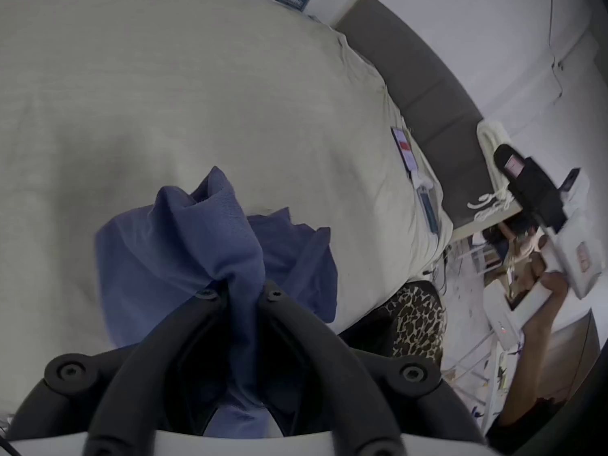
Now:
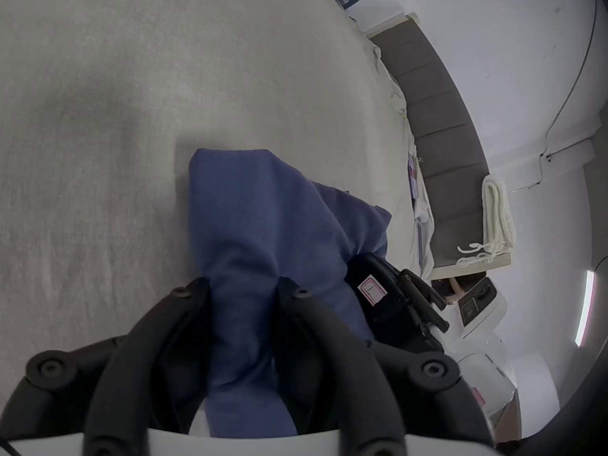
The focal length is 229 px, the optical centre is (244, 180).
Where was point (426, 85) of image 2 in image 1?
[397, 53]
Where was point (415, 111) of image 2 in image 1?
[394, 83]
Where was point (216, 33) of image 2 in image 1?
[152, 151]
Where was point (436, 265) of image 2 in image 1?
[456, 226]
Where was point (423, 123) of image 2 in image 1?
[405, 92]
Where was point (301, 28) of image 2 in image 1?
[227, 89]
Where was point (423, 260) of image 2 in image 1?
[437, 226]
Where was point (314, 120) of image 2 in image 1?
[240, 169]
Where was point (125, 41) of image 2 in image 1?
[107, 186]
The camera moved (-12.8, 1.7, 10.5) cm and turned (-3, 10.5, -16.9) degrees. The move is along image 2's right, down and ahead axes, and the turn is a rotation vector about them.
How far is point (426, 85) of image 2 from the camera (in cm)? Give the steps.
Same point in image 1: (397, 53)
Lens distortion: too large to triangulate
Depth ≈ 70.0 cm
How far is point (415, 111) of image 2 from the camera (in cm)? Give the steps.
Same point in image 1: (394, 83)
Lens distortion: too large to triangulate
Depth ≈ 73.0 cm
